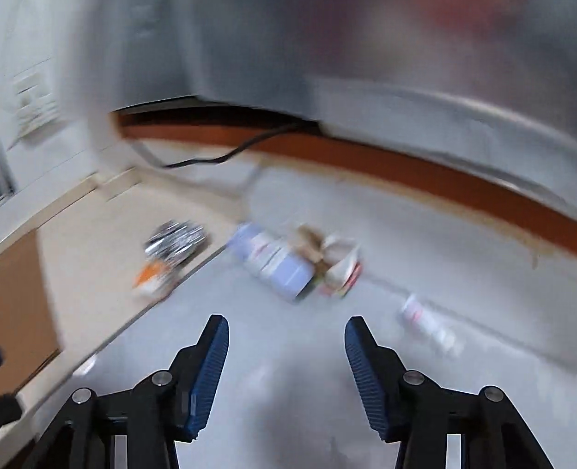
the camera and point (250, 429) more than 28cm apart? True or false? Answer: False.
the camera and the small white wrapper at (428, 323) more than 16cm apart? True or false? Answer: True.
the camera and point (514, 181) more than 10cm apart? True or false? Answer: True.
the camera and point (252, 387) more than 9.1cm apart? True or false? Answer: True.
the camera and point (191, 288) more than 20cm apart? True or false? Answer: True.
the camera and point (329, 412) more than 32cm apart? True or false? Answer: False.
